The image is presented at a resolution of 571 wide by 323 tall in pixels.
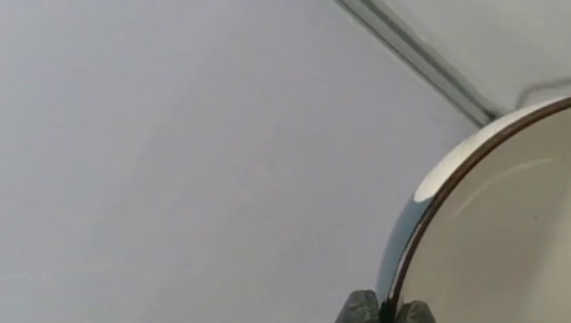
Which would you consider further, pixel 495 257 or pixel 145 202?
pixel 145 202

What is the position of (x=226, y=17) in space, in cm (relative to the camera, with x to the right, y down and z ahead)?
(-5.9, -15.5, 74.9)

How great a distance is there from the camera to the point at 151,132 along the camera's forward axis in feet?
2.388

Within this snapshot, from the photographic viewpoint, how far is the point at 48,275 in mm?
697

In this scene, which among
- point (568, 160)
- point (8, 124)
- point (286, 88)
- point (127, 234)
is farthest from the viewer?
point (286, 88)

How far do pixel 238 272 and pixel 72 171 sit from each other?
0.692 ft

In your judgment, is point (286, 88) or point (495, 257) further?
point (286, 88)

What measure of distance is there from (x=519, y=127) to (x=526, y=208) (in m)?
0.026

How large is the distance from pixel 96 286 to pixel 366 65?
0.406 meters

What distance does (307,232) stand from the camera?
806mm

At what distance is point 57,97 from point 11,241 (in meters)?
0.147

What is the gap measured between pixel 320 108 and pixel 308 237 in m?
0.158

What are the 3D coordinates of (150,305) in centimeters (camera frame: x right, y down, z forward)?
(-14.6, 16.1, 73.8)

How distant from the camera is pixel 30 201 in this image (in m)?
0.687

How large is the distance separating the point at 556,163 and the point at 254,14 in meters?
0.640

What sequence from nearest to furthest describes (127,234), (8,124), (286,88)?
(8,124), (127,234), (286,88)

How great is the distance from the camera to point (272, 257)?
2.599ft

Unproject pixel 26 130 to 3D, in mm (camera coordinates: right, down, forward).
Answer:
(-244, -26, 682)

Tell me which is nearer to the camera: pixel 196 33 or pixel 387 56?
pixel 196 33

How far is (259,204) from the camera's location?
78.1 cm

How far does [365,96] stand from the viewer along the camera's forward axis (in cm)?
82.6

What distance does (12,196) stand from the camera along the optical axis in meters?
0.681

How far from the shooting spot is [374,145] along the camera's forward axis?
0.835m
